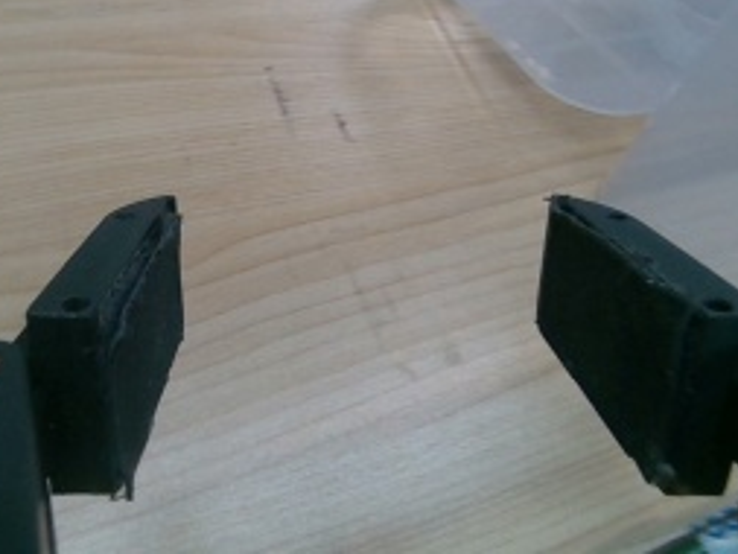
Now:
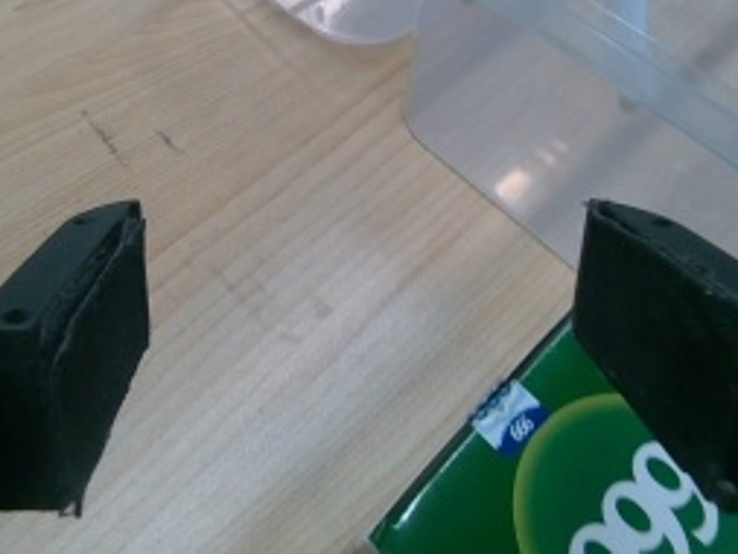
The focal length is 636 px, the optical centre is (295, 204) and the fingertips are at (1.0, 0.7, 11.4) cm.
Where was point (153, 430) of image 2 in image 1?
[218, 401]
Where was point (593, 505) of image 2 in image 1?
out of view
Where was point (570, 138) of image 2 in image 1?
out of view
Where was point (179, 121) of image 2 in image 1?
[359, 111]
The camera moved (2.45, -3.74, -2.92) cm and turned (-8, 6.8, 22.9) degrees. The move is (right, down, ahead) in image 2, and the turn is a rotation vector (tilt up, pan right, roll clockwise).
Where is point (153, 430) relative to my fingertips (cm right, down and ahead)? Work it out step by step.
In image 1: (218, 401)
Lens distortion: small
Corrected for the turn = (218, 401) rotated by (8, -6.8, -22.9) degrees = (211, 340)
Disparity in y = 340 - 430 = -90 px
Pixels from centre = 340 - 204 = 136 px
Depth = (focal length * move down - pixels from centre * move ahead) / disparity = (636 * (-3.74) - 136 * (-2.92)) / (-90) = (-2378.64 - (-397.12)) / (-90) = -1981.52 / (-90) = 22.0 cm
Right of the camera = (x - centre x) * depth / focal length = (153 - 295) * 22.0 / 636 = -4.9 cm
Down from the camera = (y - centre y) * depth / focal length = (430 - 204) * 22.0 / 636 = 7.8 cm
Offset = (right, down, depth) - fingertips = (-4.9, 7.8, 22.0) - (1.0, 0.7, 11.4) = (-5.9, 7.1, 10.6) cm
Is that point where the fingertips would close? no
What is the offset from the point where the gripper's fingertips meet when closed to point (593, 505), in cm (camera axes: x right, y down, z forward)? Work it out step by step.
In image 1: out of view, so can't triangulate
Depth by eye ≈ 13.0 cm
Right of the camera = (x - centre x) * depth / focal length = (593 - 295) * 13.0 / 636 = 6.1 cm
Down from the camera = (y - centre y) * depth / focal length = (505 - 204) * 13.0 / 636 = 6.2 cm
Offset = (right, down, depth) - fingertips = (6.1, 6.2, 13.0) - (1.0, 0.7, 11.4) = (5.1, 5.5, 1.6) cm
Is that point where the fingertips would close? no
